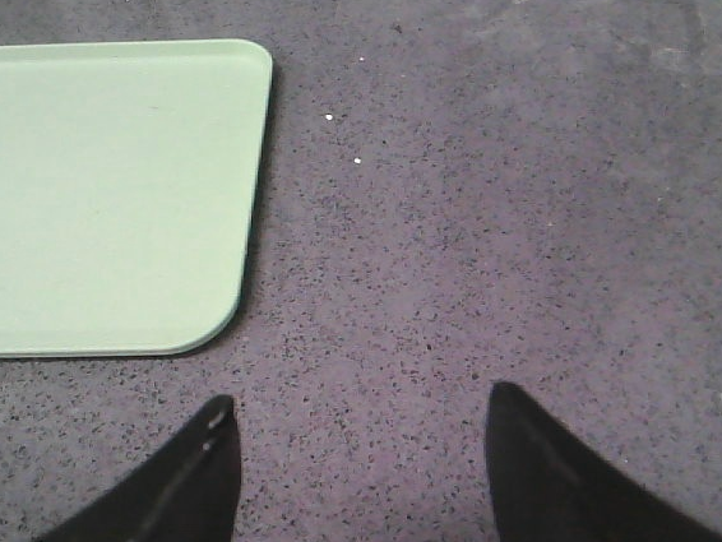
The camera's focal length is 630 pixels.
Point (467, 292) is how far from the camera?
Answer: roughly 33.8 centimeters
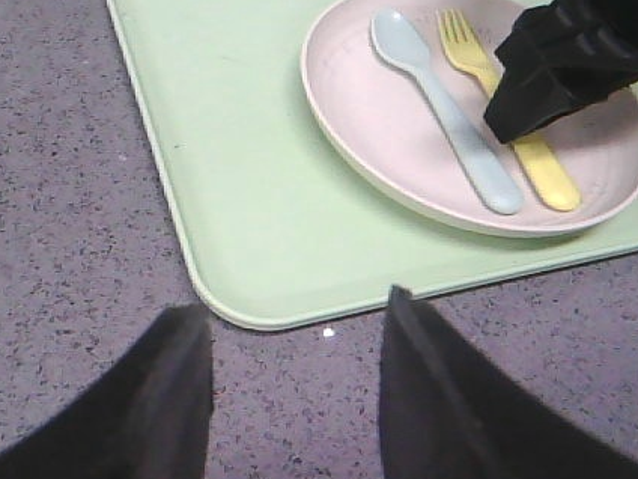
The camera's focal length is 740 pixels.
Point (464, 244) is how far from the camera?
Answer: roughly 37.1 centimeters
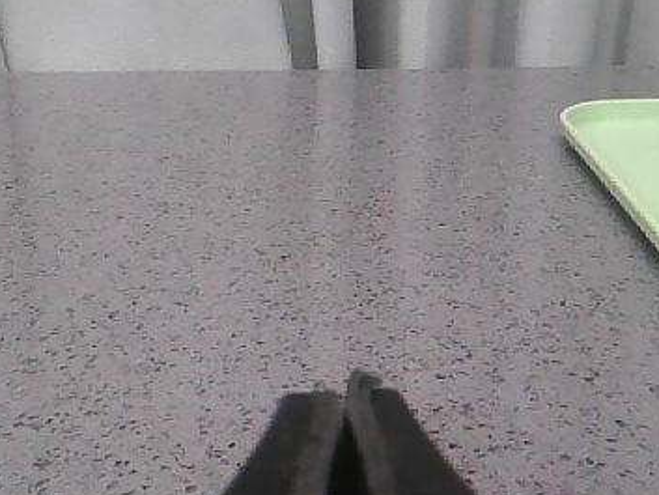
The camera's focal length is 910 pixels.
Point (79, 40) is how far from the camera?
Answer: roughly 62.8 centimeters
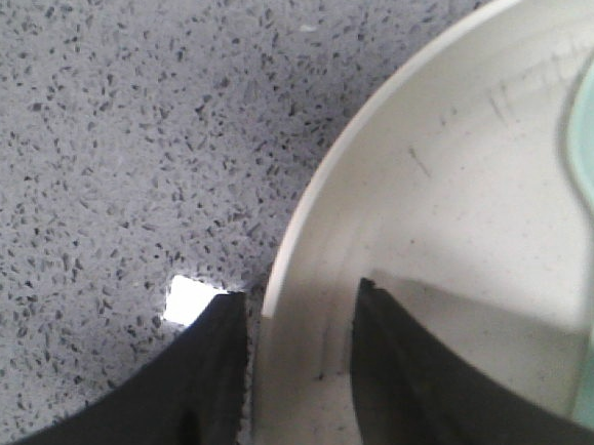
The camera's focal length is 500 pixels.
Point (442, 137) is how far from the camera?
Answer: roughly 12.4 centimeters
